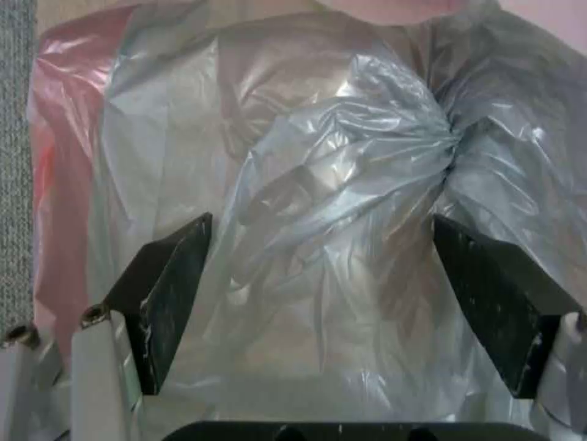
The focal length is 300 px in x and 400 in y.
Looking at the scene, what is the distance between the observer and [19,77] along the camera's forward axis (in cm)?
34.7

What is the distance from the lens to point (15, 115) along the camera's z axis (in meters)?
0.34

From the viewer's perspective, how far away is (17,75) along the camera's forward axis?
0.35 meters
